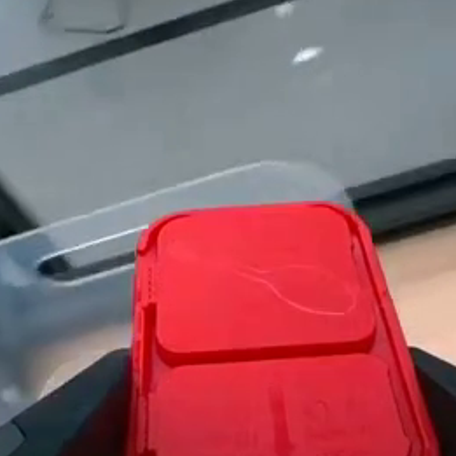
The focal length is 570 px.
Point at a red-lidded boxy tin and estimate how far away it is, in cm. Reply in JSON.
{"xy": [276, 366], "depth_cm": 8.9}
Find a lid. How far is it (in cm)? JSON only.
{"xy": [144, 435], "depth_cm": 8.4}
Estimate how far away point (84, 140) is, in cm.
140.2
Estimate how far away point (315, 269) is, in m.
0.103
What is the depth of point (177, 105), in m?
1.388
